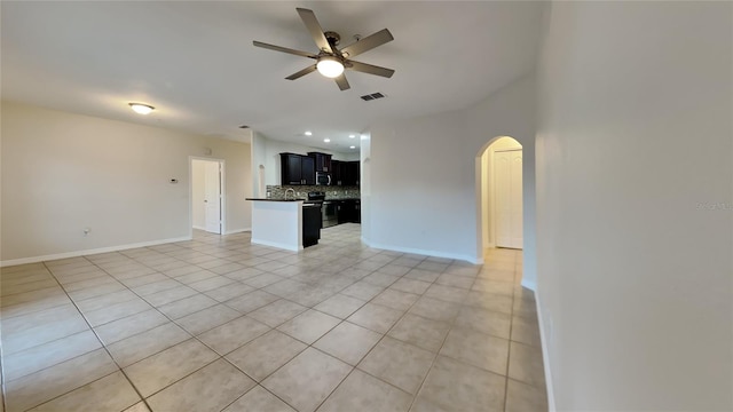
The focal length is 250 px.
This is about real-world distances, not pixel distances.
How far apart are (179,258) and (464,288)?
501 centimetres

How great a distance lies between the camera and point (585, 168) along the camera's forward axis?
2.77 ft

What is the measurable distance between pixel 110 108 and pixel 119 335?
166 inches

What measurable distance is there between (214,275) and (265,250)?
61.0 inches

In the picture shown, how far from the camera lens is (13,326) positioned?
239cm

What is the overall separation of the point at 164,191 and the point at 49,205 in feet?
5.67

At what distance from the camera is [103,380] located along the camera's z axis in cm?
174

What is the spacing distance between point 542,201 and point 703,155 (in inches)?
85.9

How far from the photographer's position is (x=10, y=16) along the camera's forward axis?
2.11 m

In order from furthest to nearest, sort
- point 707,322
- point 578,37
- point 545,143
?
1. point 545,143
2. point 578,37
3. point 707,322

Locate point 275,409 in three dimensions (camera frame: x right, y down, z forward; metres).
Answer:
(-0.54, 1.21, 1.51)

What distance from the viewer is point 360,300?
293cm

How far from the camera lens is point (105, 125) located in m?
5.10

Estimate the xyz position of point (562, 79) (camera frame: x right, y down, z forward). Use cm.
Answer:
(96, -62, 124)

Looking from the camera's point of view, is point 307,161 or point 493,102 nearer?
point 493,102

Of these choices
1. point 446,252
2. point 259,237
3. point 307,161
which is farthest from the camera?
point 307,161

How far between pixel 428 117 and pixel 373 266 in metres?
2.83

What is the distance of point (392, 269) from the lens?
4031mm

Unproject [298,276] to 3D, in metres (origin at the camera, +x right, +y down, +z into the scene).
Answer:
(-1.01, 1.04, 3.76)

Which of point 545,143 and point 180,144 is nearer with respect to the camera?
point 545,143

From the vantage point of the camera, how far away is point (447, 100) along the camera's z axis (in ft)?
12.8

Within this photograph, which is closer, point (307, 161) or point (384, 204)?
point (384, 204)

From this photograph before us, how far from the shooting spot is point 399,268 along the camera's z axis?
13.4 feet
